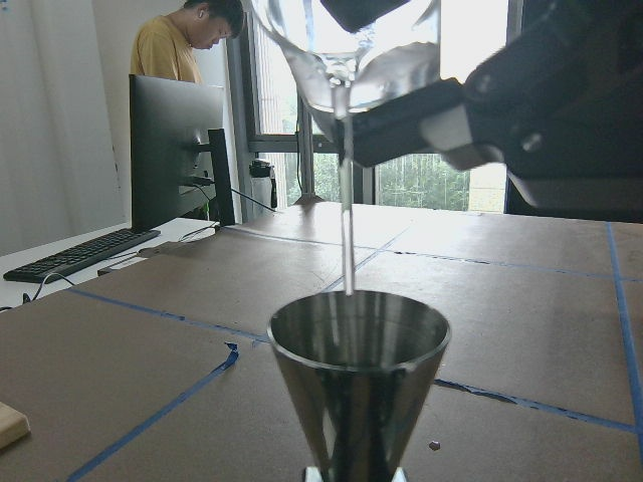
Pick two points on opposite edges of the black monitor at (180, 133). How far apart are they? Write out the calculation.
Physical span ~ 31.1 cm
Opposite edges: (180, 82), (182, 215)
Span in the image = sqrt((182 - 180)**2 + (215 - 82)**2) = 133 px
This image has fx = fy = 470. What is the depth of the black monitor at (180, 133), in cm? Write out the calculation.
Depth = focal length * physical span / span in the image = 470 * 31.1 / 133 = 109.9 cm
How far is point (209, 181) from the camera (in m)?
1.233
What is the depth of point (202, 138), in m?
1.209
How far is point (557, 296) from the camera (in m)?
0.678
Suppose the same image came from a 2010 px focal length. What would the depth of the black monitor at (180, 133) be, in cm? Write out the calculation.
Depth = focal length * physical span / span in the image = 2010 * 31.1 / 133 = 470.0 cm
